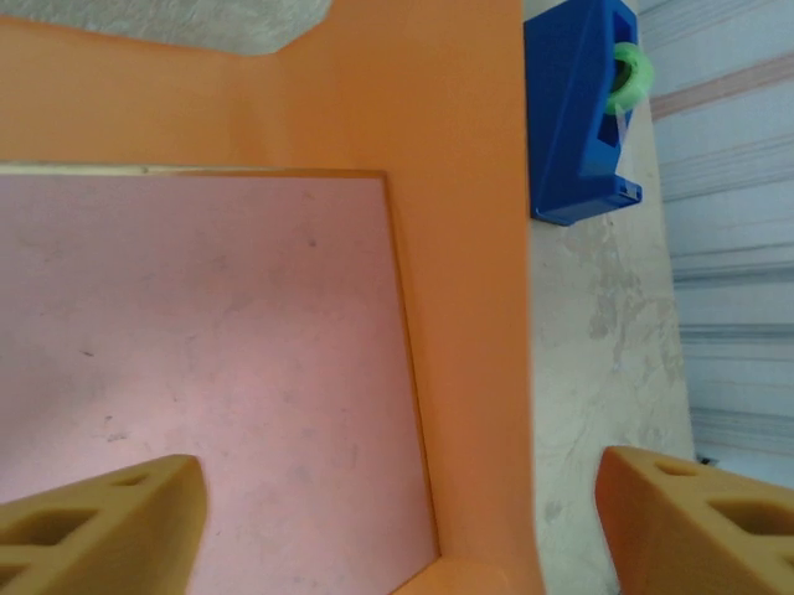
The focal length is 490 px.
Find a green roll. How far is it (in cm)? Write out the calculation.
Pixel: (633, 83)
Endpoints: (627, 110), (636, 46)
Size in pixels = sqrt((636 - 627)^2 + (110 - 46)^2) = 65 px
True size: about 4.2 cm
Depth = focal length * true size / size in pixels = 490 * 4.2 / 65 = 31.7 cm
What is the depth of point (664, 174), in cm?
61.6
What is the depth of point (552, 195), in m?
0.345
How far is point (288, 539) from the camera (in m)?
0.142
